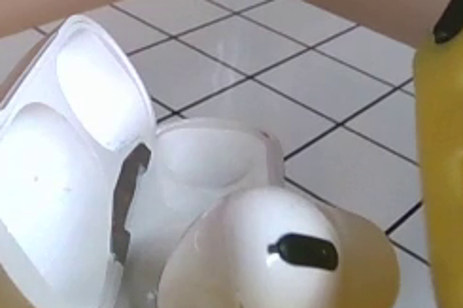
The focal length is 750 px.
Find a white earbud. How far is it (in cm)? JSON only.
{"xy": [276, 273], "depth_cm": 6.6}
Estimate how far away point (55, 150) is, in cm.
8.4
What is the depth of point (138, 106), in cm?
11.2
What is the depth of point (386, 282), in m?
0.074
